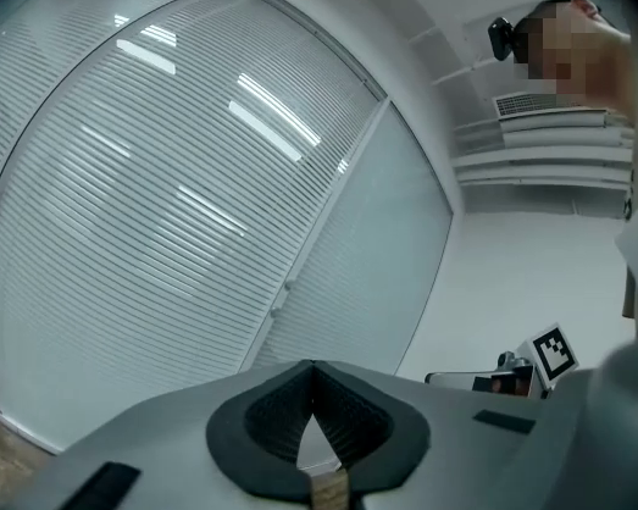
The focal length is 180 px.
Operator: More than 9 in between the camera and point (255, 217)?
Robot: Yes
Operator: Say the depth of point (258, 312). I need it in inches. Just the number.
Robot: 22.8
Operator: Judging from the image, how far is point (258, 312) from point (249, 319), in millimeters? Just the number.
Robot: 35
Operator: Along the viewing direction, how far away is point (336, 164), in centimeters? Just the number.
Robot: 71.7
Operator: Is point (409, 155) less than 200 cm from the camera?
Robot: Yes
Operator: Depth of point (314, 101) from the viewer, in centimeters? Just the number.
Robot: 63.7
